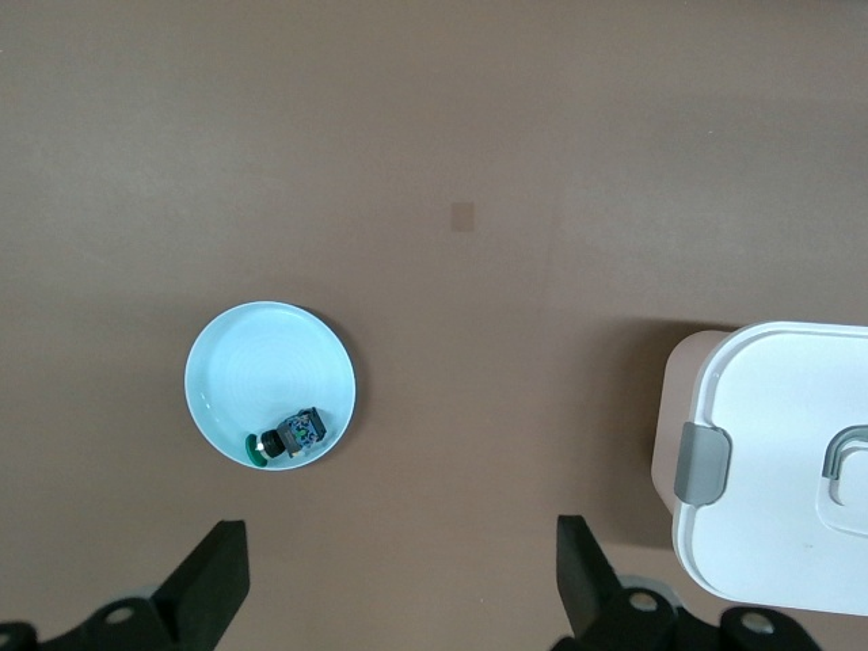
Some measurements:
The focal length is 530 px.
Which is closer: the green cap near [286, 436], the box near [773, 461]? In the depth comparison of the green cap near [286, 436] and the box near [773, 461], the closer one is the box.
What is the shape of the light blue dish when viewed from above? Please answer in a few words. Round, like a circle
Based on this photo, what's the distance between the light blue plate near [258, 361] and the green cap near [286, 436]? In the real scene, the light blue plate near [258, 361] and the green cap near [286, 436] are separated by 3.5 inches, point to point.
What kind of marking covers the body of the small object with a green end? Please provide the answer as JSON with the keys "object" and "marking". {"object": "small object with a green end", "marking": "multicoloured pattern on a dark background"}
Does the light blue plate near [258, 361] have a width larger than 4 inches? yes
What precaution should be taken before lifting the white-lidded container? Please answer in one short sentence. Ensure that the lid is securely fastened before lifting the container.
